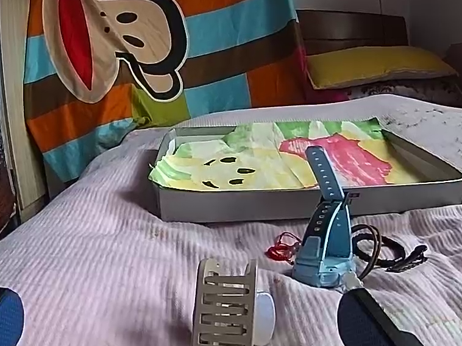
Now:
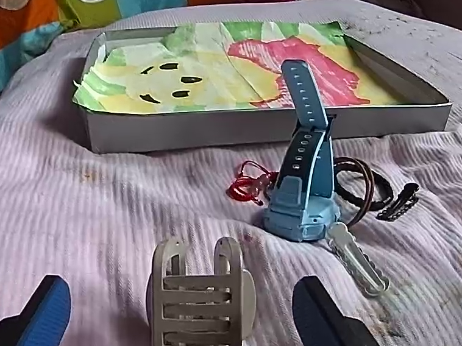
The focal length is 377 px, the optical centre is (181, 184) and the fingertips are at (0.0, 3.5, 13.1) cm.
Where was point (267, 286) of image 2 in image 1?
[286, 311]
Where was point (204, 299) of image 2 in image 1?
[232, 292]
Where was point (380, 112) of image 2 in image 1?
[399, 190]
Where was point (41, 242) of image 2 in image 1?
[119, 270]
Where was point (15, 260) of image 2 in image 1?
[98, 279]
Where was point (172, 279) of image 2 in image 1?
[211, 278]
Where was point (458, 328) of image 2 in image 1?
[442, 341]
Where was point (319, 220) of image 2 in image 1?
[334, 270]
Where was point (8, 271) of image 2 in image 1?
[93, 286]
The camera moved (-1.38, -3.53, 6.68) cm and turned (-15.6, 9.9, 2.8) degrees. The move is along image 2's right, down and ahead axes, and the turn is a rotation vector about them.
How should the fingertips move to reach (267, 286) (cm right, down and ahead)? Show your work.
Match in image 1: (286, 311)
Lens distortion: too large to triangulate
Depth ≈ 17.5 cm
Right of the camera ≈ 4.2 cm
Down from the camera ≈ 4.9 cm
Offset = (right, down, depth) - fingertips = (4.2, 4.9, 17.5) - (0.0, 3.5, 13.1) = (4.2, 1.4, 4.4) cm
Between the fingers? no
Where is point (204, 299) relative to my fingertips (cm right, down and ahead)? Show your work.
Match in image 1: (232, 292)
Lens distortion: small
Without the rotation = (232, 292) rotated by (15.6, -9.9, -2.8) degrees = (168, 185)
Disparity in y = 185 - 299 = -114 px
Pixels from centre = 185 - 184 = 1 px
Depth = (focal length × move down - pixels from centre × move ahead) / disparity = (377 × (-3.53) - 1 × 6.68) / (-114) = (-1330.81 - 6.68) / (-114) = -1337.49 / (-114) = 11.7 cm
Right of the camera = (x - centre x) × depth / focal length = (204 - 181) × 11.7 / 377 = 0.7 cm
Down from the camera = (y - centre y) × depth / focal length = (299 - 184) × 11.7 / 377 = 3.6 cm
Offset = (right, down, depth) - fingertips = (0.7, 3.6, 11.7) - (0.0, 3.5, 13.1) = (0.7, 0.1, -1.4) cm
Between the fingers? yes
